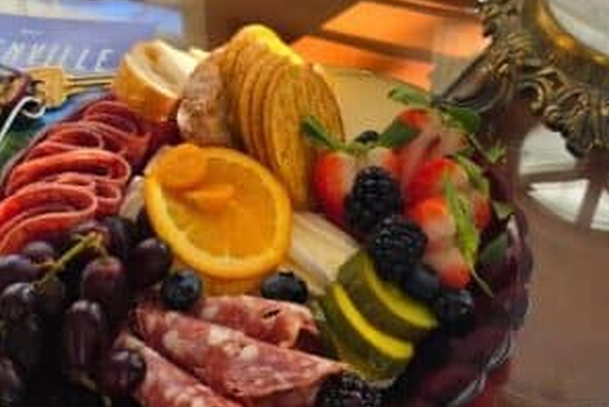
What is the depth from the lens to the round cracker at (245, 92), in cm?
78.9
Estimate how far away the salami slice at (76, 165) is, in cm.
77.8
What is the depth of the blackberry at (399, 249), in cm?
71.0
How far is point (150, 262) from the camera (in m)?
0.702
